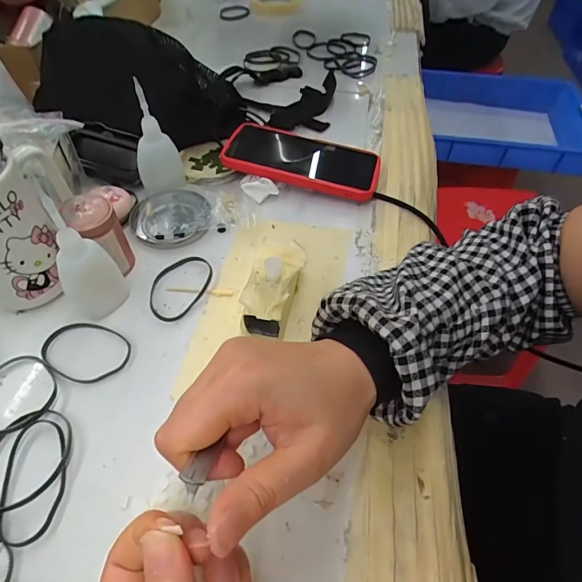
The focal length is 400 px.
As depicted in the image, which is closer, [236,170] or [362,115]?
[236,170]

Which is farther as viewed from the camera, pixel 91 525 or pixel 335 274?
pixel 335 274

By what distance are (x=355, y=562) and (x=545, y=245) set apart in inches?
9.74

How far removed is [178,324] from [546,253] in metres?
0.286

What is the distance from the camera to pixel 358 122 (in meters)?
0.531

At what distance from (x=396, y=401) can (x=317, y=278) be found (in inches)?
5.83

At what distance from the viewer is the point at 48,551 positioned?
0.234 m

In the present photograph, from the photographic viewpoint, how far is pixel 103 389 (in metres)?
0.296

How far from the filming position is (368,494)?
9.96 inches

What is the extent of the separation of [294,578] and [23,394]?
8.83 inches

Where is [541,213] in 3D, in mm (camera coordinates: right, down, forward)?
(189, -58, 303)

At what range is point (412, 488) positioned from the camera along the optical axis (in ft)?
0.835

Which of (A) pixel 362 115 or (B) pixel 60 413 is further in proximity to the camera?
(A) pixel 362 115

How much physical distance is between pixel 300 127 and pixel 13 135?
311mm

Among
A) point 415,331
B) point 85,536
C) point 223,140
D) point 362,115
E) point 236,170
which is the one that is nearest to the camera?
point 415,331

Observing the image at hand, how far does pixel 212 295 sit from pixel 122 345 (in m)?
0.082

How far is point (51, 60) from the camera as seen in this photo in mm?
456

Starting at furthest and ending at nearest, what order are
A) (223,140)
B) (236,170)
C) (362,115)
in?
(362,115) > (223,140) > (236,170)

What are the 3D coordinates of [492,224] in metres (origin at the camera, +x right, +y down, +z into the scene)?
(0.163, -0.053, 0.324)

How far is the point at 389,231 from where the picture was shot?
1.316 feet

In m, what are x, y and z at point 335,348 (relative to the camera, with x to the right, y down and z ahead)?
(0.025, 0.033, 0.228)

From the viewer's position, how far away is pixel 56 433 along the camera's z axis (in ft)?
0.890

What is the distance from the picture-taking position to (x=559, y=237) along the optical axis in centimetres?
29.6
